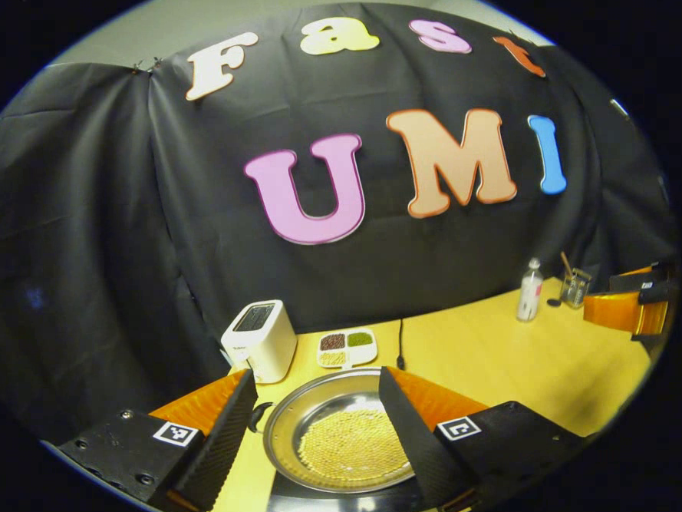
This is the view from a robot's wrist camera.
<question>Estimate the camera's range to the spot at pixel <169, 120>.</question>
<answer>roughly 49.5 centimetres</answer>
<question>how far is the spot at pixel <263, 181> from the spot at pixel <518, 324> in real life</question>
<answer>roughly 78.5 centimetres</answer>
<question>How far into the scene is the spot at pixel <518, 324>, counting from the camera?</question>
<answer>roughly 50.6 centimetres</answer>
<question>The spot at pixel <120, 341> or the spot at pixel <330, 406>: which one is nearer the camera?</question>
<answer>the spot at pixel <330, 406></answer>
<question>Let me know the depth of the spot at pixel <263, 181>.</question>
<answer>roughly 55.4 centimetres</answer>
<question>please estimate depth for the spot at pixel <150, 377></question>
<answer>roughly 45.9 centimetres</answer>
<question>Range to the spot at pixel <290, 104>?</question>
<answer>roughly 48.1 centimetres</answer>
